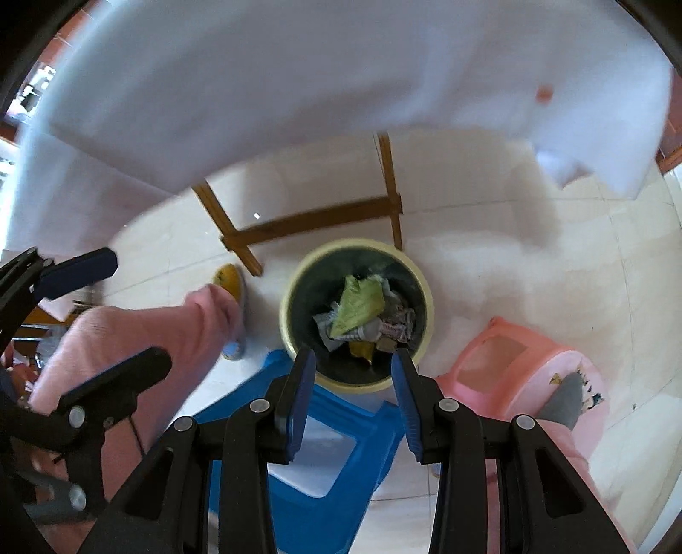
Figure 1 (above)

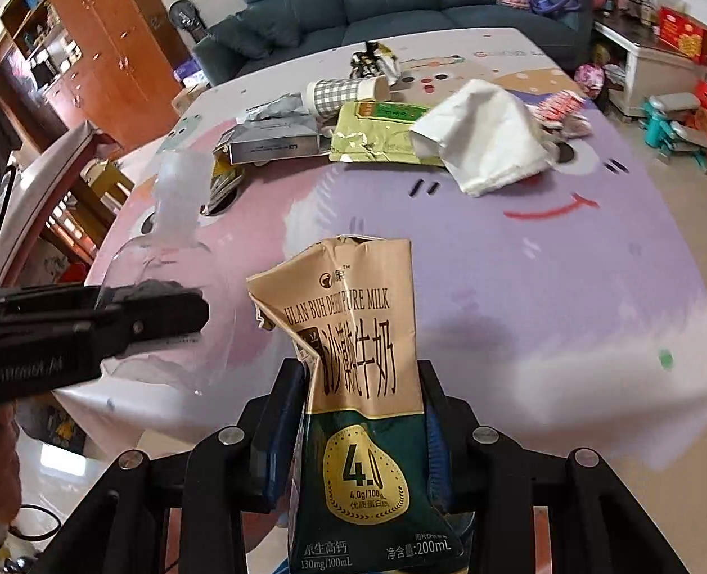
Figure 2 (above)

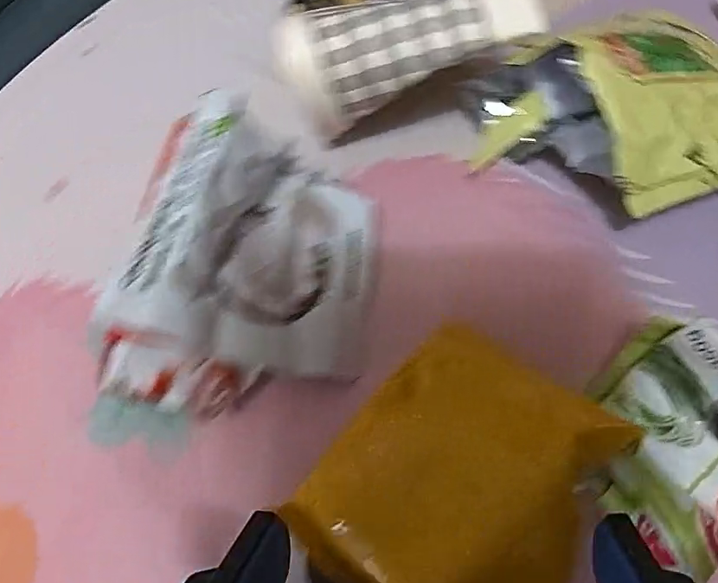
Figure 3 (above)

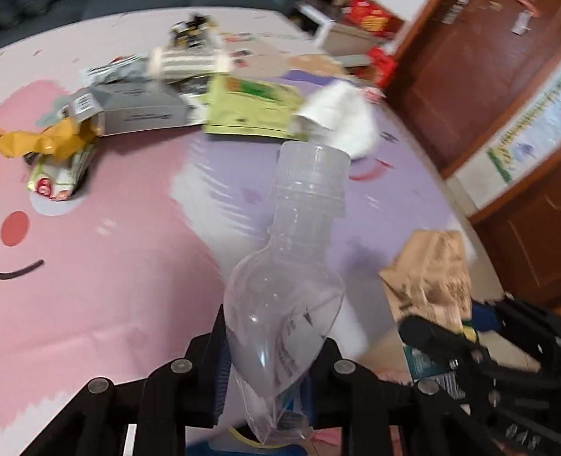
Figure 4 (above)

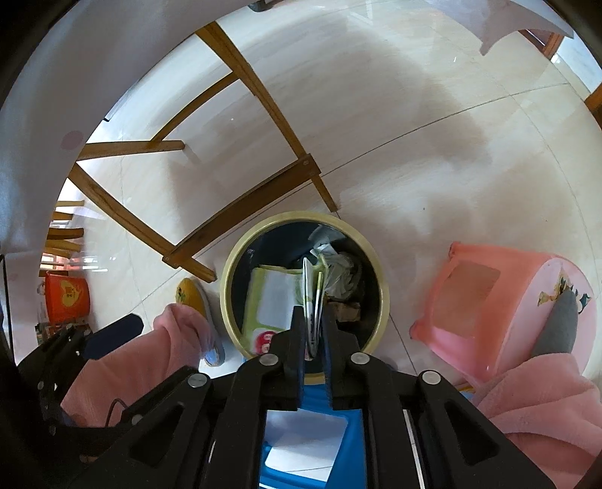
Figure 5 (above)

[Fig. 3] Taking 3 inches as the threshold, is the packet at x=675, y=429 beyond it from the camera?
yes
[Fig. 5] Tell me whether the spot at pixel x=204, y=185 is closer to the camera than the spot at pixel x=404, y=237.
no
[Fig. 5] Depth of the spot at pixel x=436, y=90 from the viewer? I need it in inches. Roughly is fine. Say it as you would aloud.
twenty-five inches
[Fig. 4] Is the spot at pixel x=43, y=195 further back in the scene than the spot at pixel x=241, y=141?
no
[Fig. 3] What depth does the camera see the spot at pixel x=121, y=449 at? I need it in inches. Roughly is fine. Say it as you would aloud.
eight inches
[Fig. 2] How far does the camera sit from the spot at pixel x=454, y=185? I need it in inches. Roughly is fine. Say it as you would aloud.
twelve inches
